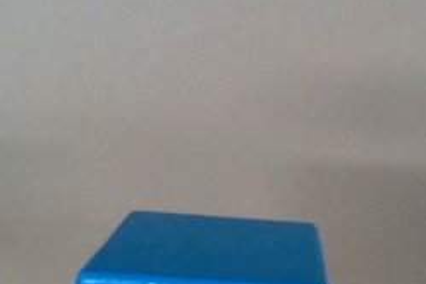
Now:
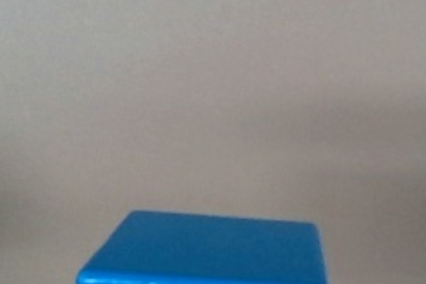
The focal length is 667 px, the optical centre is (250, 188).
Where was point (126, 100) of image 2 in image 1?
[29, 149]
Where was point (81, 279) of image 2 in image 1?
moved
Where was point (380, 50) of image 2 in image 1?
[309, 106]
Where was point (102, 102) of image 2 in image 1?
[3, 150]
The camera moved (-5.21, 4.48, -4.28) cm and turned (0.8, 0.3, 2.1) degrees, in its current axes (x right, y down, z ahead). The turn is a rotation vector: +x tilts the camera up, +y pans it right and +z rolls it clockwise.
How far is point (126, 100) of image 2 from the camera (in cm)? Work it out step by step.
Same point in image 1: (29, 149)
Lens distortion: small
Corrected for the turn = (29, 149) rotated by (-0.8, -0.3, -2.1) degrees = (24, 166)
Disparity in x = 24 − 126 = -102 px
Pixels from centre = 24 − 250 = -226 px
Depth = (focal length × move right − pixels from centre × move ahead) / disparity = (667 × (-5.21) − (-226) × (-4.28)) / (-102) = (-3475.07 − 967.28) / (-102) = -4442.35 / (-102) = 43.6 cm
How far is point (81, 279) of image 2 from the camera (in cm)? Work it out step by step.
Same point in image 1: it moved, so can't triangulate
Depth ≈ 13.5 cm
